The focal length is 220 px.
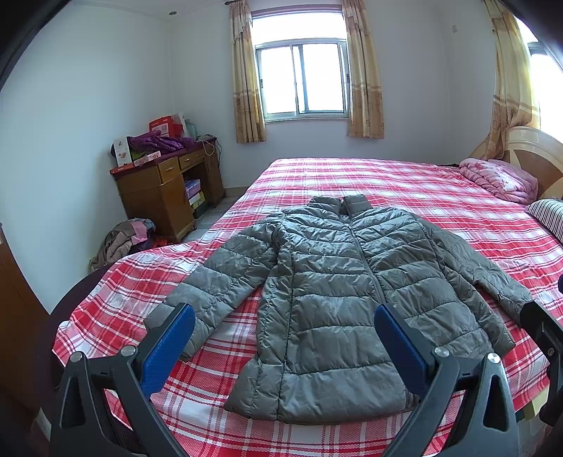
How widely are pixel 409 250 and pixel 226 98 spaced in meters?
2.430

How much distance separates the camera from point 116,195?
1.487m

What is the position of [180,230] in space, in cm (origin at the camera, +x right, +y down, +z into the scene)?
(-89.3, -10.5, 174.5)

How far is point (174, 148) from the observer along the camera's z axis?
155.0 cm

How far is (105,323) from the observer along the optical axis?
1.126ft

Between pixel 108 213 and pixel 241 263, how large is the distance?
1.721 m

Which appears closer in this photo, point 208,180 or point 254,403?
point 254,403

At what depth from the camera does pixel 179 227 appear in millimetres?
1733

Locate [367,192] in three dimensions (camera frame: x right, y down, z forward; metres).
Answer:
(0.353, -0.213, 0.853)

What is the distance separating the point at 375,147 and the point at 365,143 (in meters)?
0.130

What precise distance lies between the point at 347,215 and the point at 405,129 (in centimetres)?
201.1

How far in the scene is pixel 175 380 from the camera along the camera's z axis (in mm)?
276

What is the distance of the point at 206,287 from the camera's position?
1.383 feet

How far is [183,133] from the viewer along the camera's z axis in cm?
200.9

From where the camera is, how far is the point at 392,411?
208 mm

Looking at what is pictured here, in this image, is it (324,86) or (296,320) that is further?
(324,86)

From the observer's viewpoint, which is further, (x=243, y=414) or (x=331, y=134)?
(x=331, y=134)
